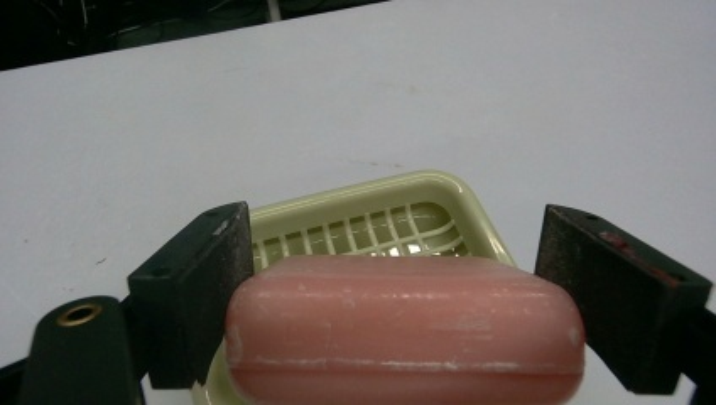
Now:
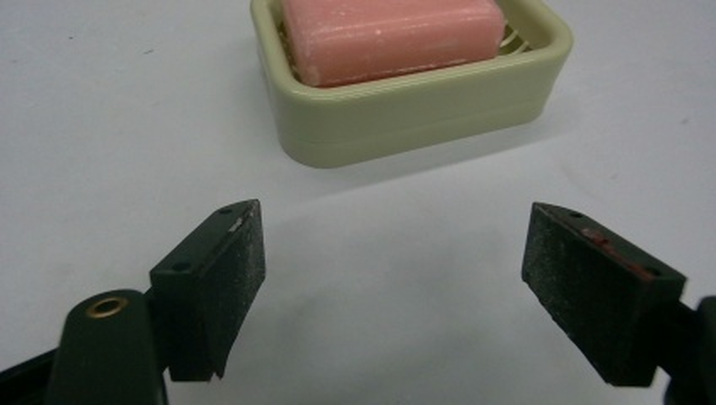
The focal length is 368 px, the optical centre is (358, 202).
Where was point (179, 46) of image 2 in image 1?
[133, 252]
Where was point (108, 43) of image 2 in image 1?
[63, 247]
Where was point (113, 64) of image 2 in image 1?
[63, 280]
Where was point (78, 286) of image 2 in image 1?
out of view
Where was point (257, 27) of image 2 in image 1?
hidden
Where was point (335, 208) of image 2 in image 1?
out of view
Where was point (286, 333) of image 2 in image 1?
out of view
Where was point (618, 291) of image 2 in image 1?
on the gripper
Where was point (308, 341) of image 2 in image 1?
out of view
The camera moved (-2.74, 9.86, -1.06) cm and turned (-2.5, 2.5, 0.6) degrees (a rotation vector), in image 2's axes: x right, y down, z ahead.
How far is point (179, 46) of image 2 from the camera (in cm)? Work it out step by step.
In image 1: (133, 252)
Lens distortion: small
Corrected for the turn = (133, 252) rotated by (2.5, -2.5, -0.6) degrees = (112, 239)
Parallax in y = 239 - 46 = 193 px
Pixels from centre = 239 - 202 = 37 px
Depth = (focal length · move down - pixels from centre · move ahead) / parallax = (368 · 9.86 - 37 · (-1.06)) / 193 = (3628.48 - (-39.22)) / 193 = 3667.7 / 193 = 19.0 cm
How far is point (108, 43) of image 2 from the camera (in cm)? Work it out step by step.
In image 1: (63, 247)
Lens distortion: small
Corrected for the turn = (63, 247) rotated by (2.5, -2.5, -0.6) degrees = (38, 235)
Parallax in y = 235 - 43 = 192 px
Pixels from centre = 235 - 202 = 33 px
Depth = (focal length · move down - pixels from centre · move ahead) / parallax = (368 · 9.86 - 33 · (-1.06)) / 192 = (3628.48 - (-34.98)) / 192 = 3663.46 / 192 = 19.1 cm
